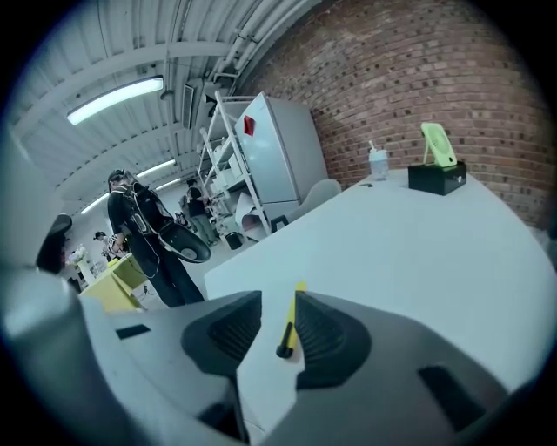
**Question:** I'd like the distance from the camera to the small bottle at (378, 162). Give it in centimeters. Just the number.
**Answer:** 52.3

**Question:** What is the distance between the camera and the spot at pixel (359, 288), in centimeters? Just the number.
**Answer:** 14.6

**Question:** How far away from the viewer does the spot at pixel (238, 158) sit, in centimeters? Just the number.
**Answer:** 123.8

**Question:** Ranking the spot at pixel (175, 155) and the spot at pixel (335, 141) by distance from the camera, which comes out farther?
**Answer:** spot at pixel (175, 155)

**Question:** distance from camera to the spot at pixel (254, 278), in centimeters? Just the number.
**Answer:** 23.2

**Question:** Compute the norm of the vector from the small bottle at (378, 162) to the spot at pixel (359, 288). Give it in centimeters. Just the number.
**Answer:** 66.8

